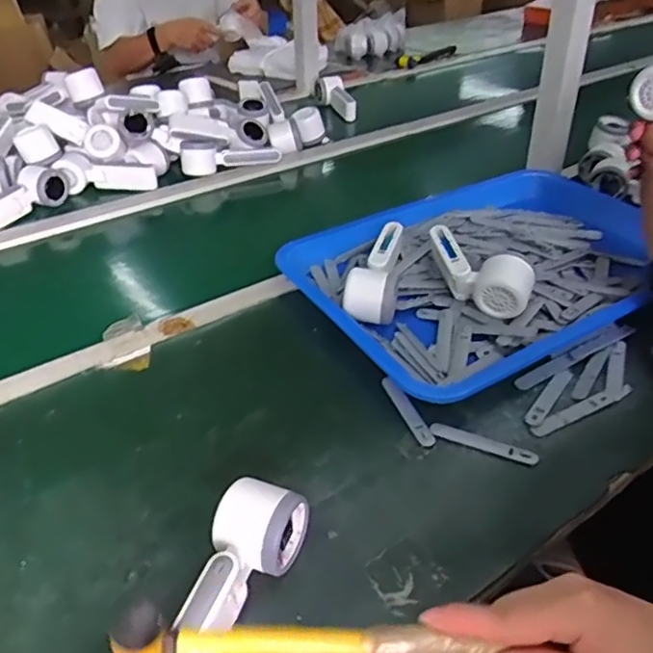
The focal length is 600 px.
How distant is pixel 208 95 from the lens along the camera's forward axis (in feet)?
3.753

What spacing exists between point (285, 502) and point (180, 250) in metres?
1.430

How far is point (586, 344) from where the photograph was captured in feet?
2.094

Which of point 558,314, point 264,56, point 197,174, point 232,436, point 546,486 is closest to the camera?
point 546,486

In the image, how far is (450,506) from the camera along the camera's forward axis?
49.1 cm

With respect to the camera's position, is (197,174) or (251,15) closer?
(197,174)

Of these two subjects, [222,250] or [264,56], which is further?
[222,250]

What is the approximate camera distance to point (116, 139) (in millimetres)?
1006

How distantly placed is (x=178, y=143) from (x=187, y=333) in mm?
515

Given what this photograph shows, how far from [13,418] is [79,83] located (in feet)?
2.299

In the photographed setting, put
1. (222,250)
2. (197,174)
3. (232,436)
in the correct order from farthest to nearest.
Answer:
(222,250), (197,174), (232,436)

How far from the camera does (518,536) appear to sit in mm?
462

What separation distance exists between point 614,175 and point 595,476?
0.572 meters

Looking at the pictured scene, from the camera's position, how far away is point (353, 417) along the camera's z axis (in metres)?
0.583

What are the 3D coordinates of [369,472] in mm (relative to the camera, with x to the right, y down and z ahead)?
(38, 128, 528)

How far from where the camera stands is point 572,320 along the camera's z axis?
0.656 metres

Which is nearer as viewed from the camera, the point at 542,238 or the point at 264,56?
the point at 542,238

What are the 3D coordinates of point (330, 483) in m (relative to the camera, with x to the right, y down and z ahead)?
(0.004, 0.134, 0.515)

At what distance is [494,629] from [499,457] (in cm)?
23.1

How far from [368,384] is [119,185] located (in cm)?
63.6

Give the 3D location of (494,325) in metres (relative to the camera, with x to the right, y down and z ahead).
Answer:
(0.183, -0.002, 0.657)

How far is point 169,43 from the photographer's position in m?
1.706

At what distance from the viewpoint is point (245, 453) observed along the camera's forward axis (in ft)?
1.754
